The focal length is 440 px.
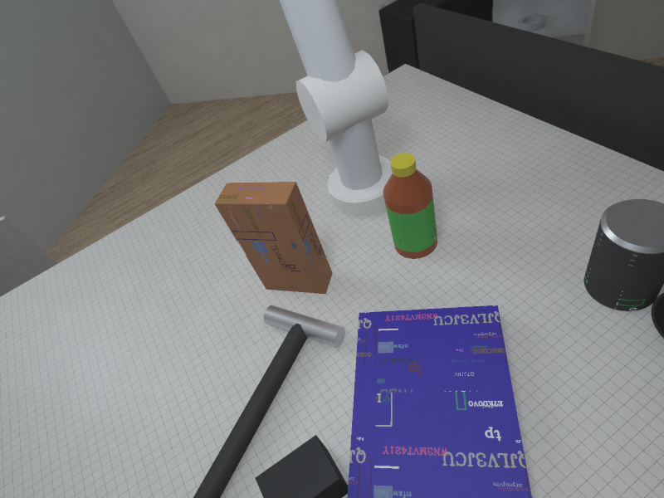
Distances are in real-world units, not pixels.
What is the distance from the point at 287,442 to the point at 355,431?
0.088 metres

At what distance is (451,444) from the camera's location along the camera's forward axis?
425 mm

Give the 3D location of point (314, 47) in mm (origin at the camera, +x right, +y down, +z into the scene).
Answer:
(-21, -249, 543)

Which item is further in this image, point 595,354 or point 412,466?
point 595,354

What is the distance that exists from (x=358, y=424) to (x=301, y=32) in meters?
0.459

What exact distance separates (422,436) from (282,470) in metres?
0.141

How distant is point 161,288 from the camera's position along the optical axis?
0.705 metres

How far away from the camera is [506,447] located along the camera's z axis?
1.349 ft

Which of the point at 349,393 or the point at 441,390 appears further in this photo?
the point at 349,393

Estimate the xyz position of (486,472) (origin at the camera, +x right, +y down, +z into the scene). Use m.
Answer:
(0.142, 0.205, 0.402)

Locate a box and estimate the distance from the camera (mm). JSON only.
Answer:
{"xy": [304, 475], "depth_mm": 419}

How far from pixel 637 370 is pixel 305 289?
1.300ft

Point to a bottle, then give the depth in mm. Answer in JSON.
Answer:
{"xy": [410, 208], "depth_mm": 546}

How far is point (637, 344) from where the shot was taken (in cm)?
46.9

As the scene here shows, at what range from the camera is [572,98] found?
725 millimetres

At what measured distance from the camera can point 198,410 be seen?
54.6cm

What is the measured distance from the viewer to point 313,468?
421mm

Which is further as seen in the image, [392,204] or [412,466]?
[392,204]

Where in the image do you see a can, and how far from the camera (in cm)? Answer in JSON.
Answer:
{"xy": [627, 256], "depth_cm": 43.2}

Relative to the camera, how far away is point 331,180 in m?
0.722
